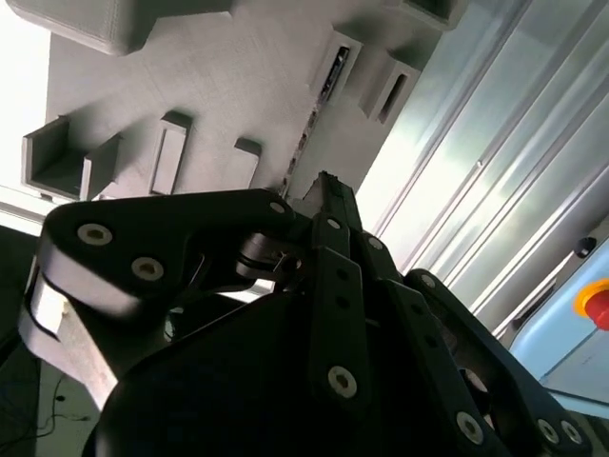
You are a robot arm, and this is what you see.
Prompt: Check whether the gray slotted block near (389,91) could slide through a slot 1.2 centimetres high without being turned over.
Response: No.

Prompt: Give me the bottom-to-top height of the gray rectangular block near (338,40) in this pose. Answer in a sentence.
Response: The gray rectangular block near (338,40) stands 2.7 centimetres high.

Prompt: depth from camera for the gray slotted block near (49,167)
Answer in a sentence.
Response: The gray slotted block near (49,167) sits 23.4 centimetres from the camera.

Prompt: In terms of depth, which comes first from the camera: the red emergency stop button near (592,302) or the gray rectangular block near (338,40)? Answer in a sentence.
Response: Depth-wise, of the red emergency stop button near (592,302) and the gray rectangular block near (338,40), the nearer is the gray rectangular block.

